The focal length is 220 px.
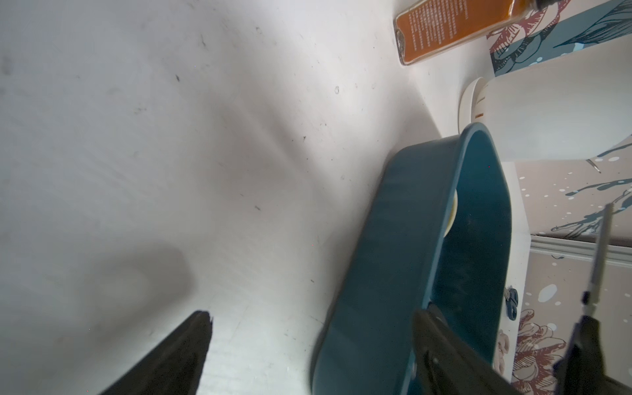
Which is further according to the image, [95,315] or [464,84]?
[464,84]

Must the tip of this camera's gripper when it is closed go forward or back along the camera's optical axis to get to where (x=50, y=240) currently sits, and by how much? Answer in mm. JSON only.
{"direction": "back", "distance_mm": 17}

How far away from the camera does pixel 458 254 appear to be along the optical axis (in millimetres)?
254

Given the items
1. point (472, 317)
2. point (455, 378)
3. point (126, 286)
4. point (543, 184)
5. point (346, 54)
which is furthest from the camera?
point (543, 184)

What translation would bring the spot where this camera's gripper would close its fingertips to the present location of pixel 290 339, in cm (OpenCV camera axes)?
(-1.4, 3.8, 4.8)

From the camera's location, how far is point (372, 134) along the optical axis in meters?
0.190

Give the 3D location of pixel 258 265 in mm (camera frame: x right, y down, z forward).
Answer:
(-31, 39, 128)

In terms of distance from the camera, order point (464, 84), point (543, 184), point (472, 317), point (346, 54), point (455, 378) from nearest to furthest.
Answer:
point (455, 378) < point (346, 54) < point (472, 317) < point (464, 84) < point (543, 184)

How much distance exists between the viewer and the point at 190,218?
106 mm

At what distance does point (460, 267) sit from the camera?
247mm

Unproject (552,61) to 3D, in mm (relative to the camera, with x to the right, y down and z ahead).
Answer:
(278, -143, 255)

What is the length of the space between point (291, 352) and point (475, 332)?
0.187 metres

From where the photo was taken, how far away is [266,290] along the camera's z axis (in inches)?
5.17

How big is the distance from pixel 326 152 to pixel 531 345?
36.04 inches

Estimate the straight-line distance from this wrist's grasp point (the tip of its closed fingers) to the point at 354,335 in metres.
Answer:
0.058

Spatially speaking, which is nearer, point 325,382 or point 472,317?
point 325,382

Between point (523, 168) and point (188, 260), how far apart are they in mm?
801

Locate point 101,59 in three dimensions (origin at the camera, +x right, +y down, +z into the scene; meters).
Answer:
(-0.081, -0.048, 0.085)

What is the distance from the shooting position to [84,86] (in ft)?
0.270

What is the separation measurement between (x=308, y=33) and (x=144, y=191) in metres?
0.130

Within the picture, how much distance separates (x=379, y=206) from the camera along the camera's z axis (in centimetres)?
17.9

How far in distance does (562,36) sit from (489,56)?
11.7 centimetres

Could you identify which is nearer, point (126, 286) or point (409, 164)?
point (126, 286)

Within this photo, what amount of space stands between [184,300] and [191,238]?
28mm

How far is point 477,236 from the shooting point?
9.80 inches

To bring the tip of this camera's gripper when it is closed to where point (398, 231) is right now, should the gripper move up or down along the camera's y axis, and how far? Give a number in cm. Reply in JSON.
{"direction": "up", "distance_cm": 2.6}

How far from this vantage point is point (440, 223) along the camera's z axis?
12.7 centimetres
